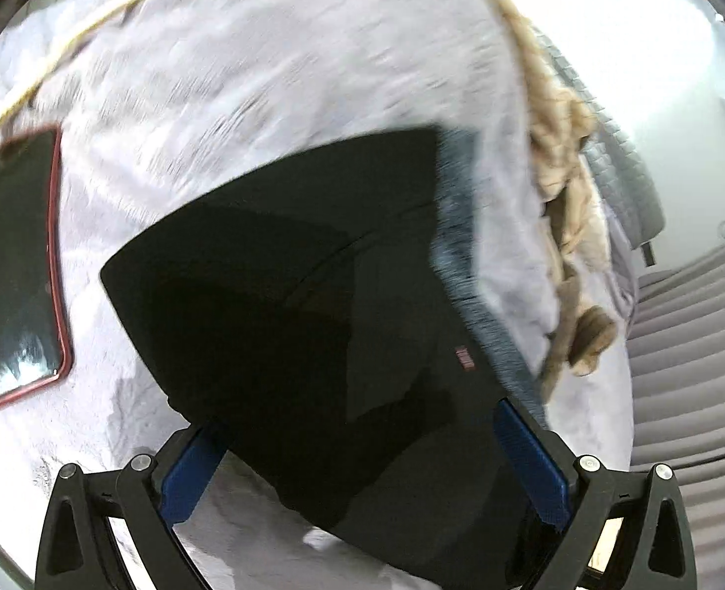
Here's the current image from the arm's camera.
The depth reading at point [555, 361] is 28.9 cm.
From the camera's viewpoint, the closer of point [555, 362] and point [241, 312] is point [241, 312].
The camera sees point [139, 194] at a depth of 11.6 cm.
